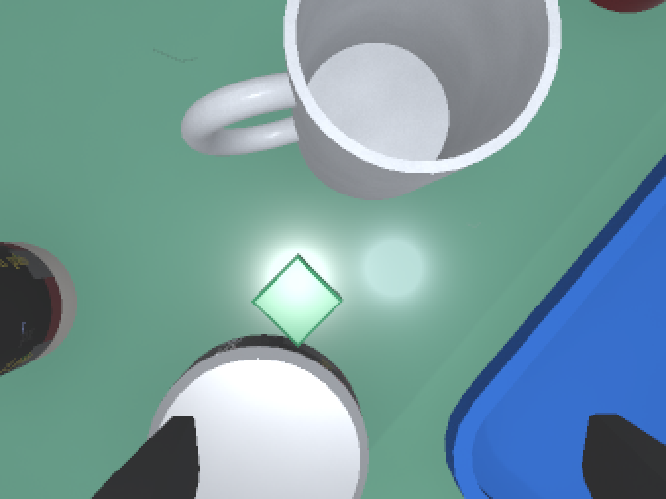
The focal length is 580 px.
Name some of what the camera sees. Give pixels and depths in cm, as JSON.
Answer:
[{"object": "tray", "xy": [661, 352], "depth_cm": 25.3}, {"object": "can", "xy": [270, 448], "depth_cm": 21.5}, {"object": "mug", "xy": [399, 50], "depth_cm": 24.5}, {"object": "cube", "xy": [297, 299], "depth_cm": 22.3}]

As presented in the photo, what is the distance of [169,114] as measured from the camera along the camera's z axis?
0.24m

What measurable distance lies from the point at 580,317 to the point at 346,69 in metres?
0.15

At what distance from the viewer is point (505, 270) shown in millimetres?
253

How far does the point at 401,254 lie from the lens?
0.822 feet

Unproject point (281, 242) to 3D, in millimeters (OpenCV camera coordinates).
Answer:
(-22, -3, 248)

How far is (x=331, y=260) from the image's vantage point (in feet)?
0.82

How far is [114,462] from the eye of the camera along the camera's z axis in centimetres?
24.7

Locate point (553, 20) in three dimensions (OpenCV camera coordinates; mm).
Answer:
(55, -57, 145)

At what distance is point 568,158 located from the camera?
0.25 meters

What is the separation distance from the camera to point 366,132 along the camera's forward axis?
24.5cm

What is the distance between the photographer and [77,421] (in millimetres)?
246
